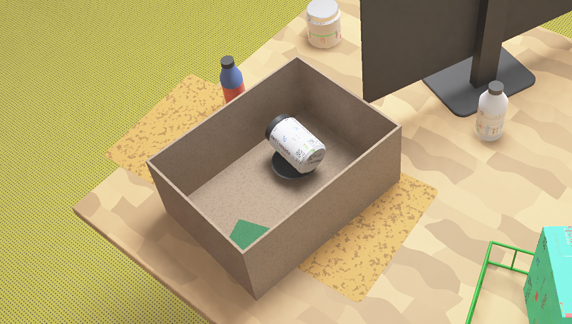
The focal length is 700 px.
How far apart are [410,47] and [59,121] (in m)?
1.84

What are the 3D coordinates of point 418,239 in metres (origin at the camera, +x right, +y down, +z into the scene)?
(0.261, 0.152, 1.377)

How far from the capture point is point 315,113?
1584 millimetres

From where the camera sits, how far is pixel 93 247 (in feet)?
8.00

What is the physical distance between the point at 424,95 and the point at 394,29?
0.939 feet

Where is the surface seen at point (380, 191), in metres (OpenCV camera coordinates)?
(0.195, 0.060, 1.439)

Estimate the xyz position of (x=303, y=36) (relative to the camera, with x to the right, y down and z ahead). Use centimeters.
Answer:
(4.6, -32.0, 178.9)

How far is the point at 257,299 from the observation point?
1.33m

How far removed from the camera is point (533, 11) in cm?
154.4

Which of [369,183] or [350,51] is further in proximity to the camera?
[350,51]

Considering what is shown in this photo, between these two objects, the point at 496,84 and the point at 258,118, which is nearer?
the point at 496,84

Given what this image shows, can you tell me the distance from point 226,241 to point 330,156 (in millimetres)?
387

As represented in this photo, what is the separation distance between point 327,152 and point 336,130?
55 millimetres

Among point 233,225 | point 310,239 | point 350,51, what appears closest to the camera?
point 310,239

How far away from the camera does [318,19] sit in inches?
66.12

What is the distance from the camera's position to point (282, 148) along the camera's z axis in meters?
1.45

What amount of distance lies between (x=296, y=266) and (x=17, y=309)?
1343mm

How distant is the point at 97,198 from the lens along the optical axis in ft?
5.02

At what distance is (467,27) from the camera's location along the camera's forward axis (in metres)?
1.47

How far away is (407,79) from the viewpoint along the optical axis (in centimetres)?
150.3

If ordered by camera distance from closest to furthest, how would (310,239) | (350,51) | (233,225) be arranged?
(310,239) < (233,225) < (350,51)

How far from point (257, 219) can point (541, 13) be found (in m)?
0.78
